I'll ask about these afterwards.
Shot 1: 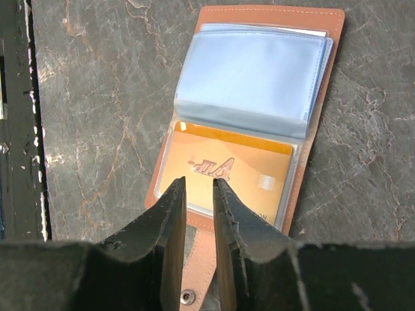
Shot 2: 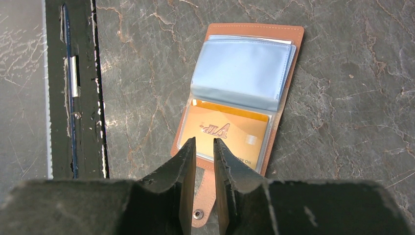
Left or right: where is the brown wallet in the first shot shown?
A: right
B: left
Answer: A
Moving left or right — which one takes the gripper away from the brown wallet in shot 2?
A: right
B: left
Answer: B
